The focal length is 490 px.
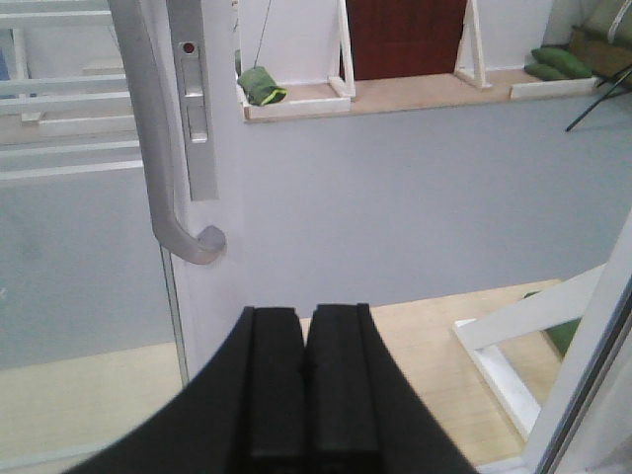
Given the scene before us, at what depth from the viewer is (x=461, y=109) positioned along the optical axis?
9.099 feet

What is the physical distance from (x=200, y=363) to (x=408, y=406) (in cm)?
56.1

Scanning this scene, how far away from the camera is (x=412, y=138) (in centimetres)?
248.2

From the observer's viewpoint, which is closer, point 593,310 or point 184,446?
point 184,446

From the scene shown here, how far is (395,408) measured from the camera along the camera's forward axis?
80 millimetres

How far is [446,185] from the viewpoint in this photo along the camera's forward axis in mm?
2120

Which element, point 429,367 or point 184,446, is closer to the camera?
point 184,446

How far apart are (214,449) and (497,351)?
4.425 ft

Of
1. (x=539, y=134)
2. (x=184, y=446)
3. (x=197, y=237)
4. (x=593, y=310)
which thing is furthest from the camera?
(x=539, y=134)

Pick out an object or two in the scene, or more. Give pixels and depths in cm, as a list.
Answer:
- curved grey handle (163, 168): 39.2 cm

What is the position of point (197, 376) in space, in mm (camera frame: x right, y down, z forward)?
(-19, 29, 87)

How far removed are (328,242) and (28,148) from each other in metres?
1.399

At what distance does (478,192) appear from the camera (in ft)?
6.815

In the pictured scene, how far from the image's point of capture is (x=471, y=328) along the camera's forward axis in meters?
1.292

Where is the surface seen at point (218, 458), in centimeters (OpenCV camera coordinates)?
(-1.2, 3.3, 6.6)

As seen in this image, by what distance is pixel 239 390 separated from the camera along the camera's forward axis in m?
0.083

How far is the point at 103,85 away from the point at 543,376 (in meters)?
1.269

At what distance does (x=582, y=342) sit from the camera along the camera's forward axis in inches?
33.20
